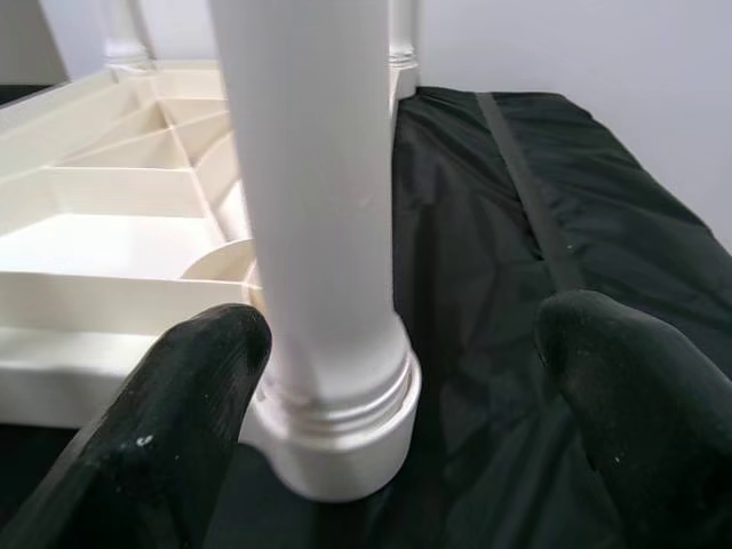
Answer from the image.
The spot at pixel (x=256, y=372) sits 9.6 cm from the camera.
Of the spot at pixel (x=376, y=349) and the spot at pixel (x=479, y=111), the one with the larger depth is the spot at pixel (x=479, y=111).
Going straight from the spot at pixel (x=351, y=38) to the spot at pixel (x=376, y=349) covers 8.1 cm.
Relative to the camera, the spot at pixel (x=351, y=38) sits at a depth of 9.6 cm.
